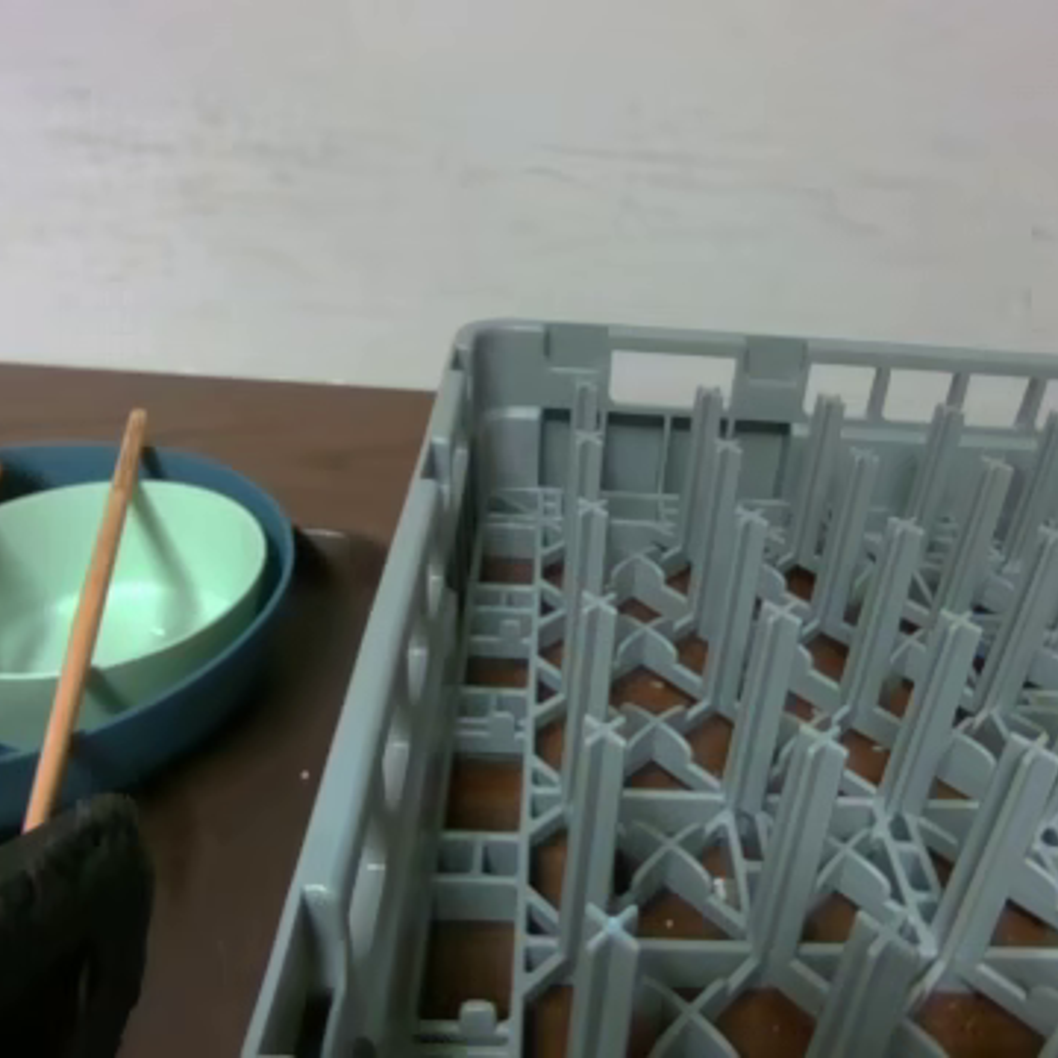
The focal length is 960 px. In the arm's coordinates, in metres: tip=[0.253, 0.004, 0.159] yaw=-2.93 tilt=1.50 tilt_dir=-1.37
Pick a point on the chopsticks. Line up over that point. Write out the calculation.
Chopsticks: at (80, 636)
Going straight down, the gripper lands: below the picture
Error right in the picture ≈ -0.152 m
Error up in the picture ≈ 0.169 m
Picture right, in the arm's axes = (cos(yaw), sin(yaw)) = (cos(-2.93), sin(-2.93)) = (-0.978, -0.210)
Picture up, in the arm's axes = (-sin(yaw), cos(yaw)) = (0.210, -0.978)
Move = error right × picture right + error up × picture up = -0.152 × (-0.978, -0.210) + 0.169 × (0.210, -0.978) = (0.184, -0.133) m
Target = tip + move = (0.253, 0.004) + (0.184, -0.133) = (0.437, -0.129) m
Length of the move = √(0.184² + (-0.133)²) = 0.227 m
Lined up already (within 0.02 m)? 0.227 ≥ 0.02, so no
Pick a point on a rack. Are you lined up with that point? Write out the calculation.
Rack: at (847, 677)
Going straight down, the gripper lands: below the picture
Error right in the picture ≈ 0.101 m
Error up in the picture ≈ 0.223 m
Picture right, in the arm's axes = (cos(yaw), sin(yaw)) = (cos(-2.93), sin(-2.93)) = (-0.978, -0.210)
Picture up, in the arm's axes = (-sin(yaw), cos(yaw)) = (0.210, -0.978)
Move = error right × picture right + error up × picture up = 0.101 × (-0.978, -0.210) + 0.223 × (0.210, -0.978) = (-0.052, -0.239) m
Target = tip + move = (0.253, 0.004) + (-0.052, -0.239) = (0.201, -0.235) m
Length of the move = √((-0.052)² + (-0.239)²) = 0.245 m
Lined up (within 0.02 m)? 0.245 ≥ 0.02, so no
